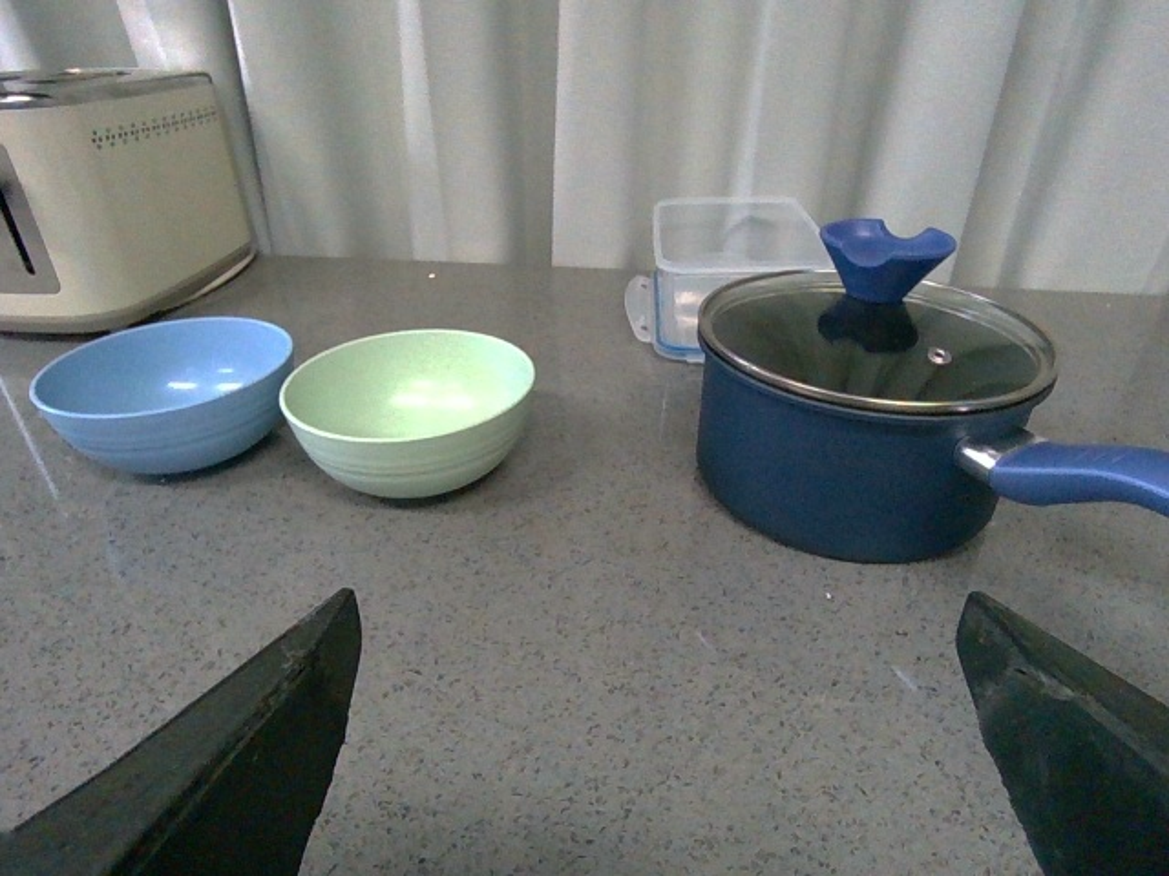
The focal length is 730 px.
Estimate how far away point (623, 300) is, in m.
0.656
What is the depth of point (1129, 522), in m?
0.371
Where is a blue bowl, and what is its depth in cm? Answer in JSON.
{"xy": [161, 391], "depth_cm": 45.5}
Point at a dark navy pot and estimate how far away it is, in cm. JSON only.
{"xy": [872, 426], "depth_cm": 30.2}
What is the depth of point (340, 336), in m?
0.592
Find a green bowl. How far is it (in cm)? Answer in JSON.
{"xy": [411, 411], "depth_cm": 44.3}
